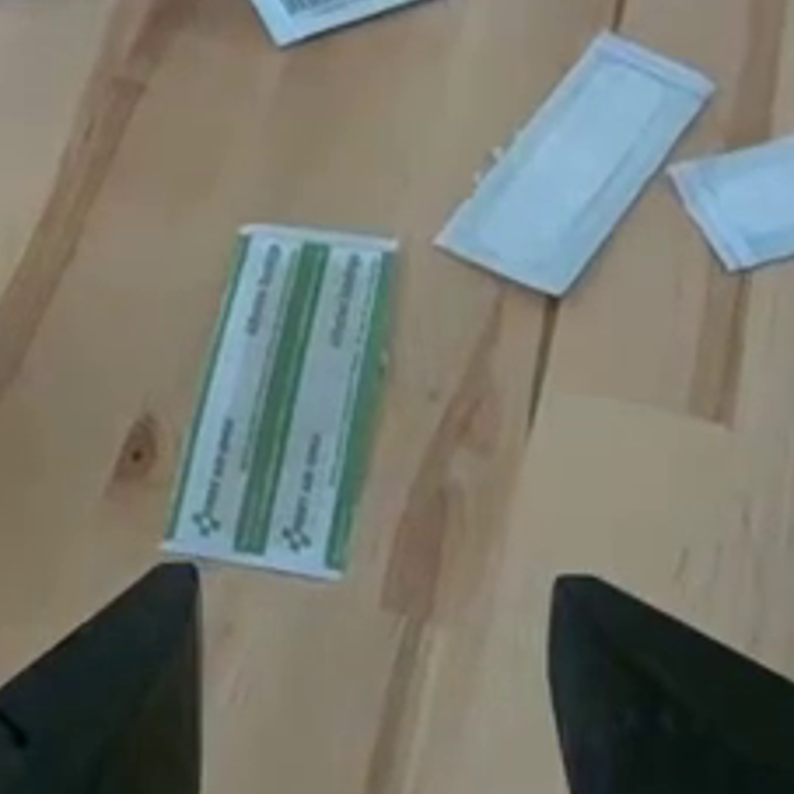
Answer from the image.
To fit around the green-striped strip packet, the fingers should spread 1.6 inches.
